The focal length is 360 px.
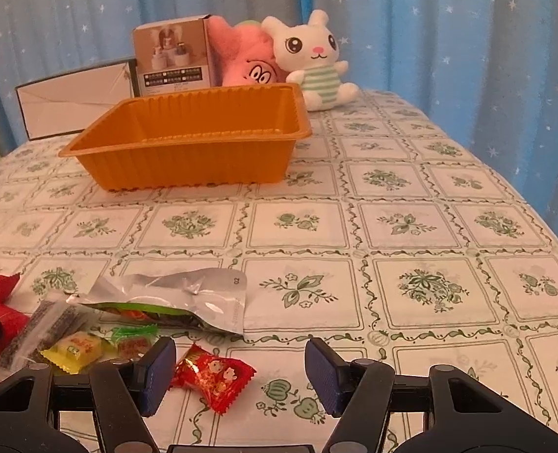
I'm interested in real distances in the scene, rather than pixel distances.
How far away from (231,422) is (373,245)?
18.4 cm

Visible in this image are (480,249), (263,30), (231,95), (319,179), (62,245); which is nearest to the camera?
(480,249)

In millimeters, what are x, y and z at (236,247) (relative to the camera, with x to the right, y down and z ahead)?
(-35, 17, 301)

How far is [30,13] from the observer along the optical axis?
878 millimetres

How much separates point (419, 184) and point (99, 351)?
35.1cm

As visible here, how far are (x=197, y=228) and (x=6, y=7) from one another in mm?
1328

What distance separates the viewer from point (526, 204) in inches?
13.79

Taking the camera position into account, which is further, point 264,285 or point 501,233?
point 501,233

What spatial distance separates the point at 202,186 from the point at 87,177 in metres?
0.180

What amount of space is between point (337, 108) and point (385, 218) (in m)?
0.363

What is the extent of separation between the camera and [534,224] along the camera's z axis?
1.045ft

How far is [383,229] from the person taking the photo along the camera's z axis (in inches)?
12.43

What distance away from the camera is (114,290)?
226 millimetres

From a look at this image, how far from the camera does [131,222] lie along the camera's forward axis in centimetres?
34.4

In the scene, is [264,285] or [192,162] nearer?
[264,285]

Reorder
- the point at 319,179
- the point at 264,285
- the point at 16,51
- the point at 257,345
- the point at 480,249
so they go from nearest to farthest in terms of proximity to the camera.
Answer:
1. the point at 257,345
2. the point at 264,285
3. the point at 480,249
4. the point at 319,179
5. the point at 16,51

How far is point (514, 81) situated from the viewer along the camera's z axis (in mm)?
674

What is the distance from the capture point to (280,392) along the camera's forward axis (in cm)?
18.6

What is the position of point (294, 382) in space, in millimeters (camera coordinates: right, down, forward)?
(10, 87, 193)

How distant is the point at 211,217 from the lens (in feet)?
1.119

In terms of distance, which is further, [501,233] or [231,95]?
[231,95]

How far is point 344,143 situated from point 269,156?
0.520 ft

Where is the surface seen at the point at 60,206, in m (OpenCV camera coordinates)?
(-0.258, -0.029, 0.381)
